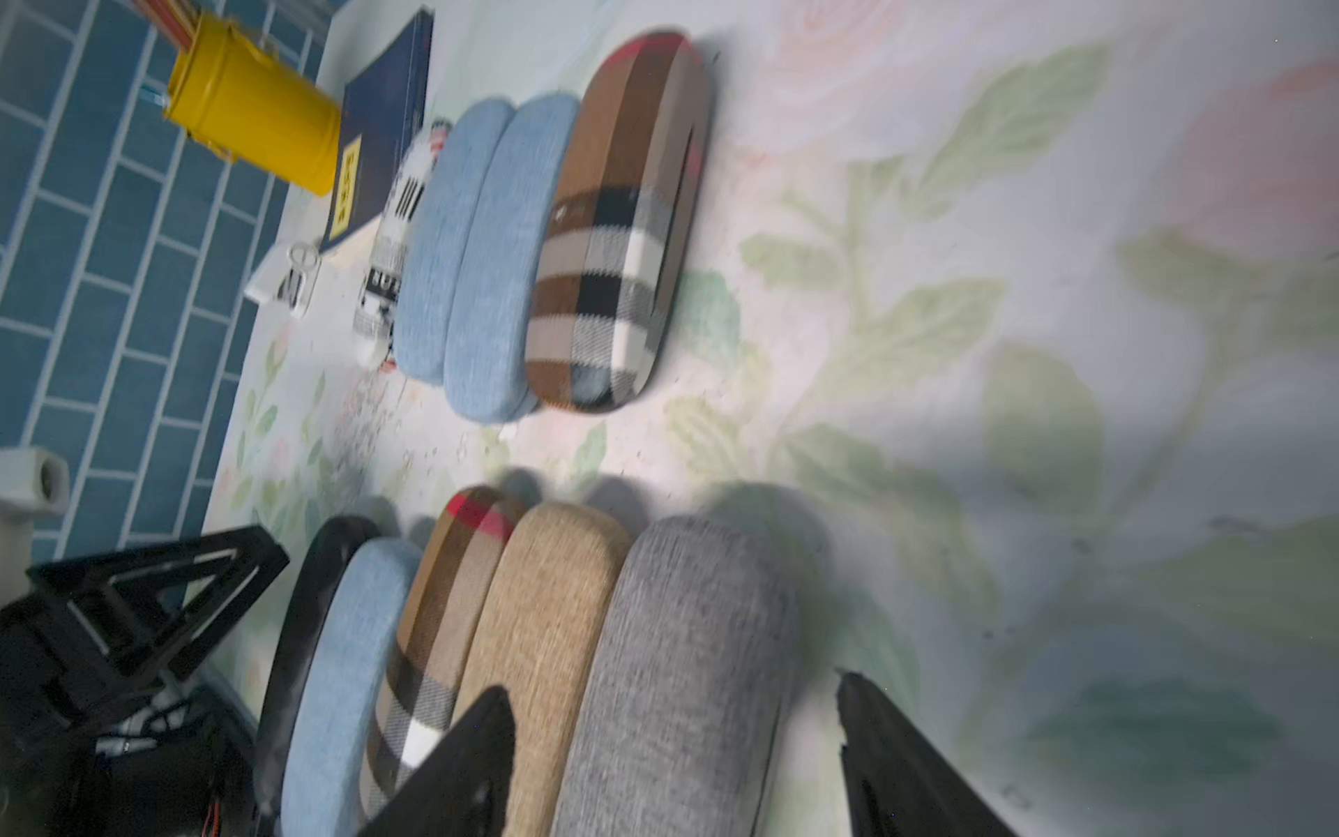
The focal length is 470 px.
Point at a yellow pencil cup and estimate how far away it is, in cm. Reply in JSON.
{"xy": [248, 109], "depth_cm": 42.1}
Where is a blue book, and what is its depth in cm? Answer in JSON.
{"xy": [388, 91], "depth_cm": 42.5}
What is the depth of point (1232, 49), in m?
0.12
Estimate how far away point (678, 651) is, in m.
0.14
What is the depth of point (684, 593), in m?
0.14
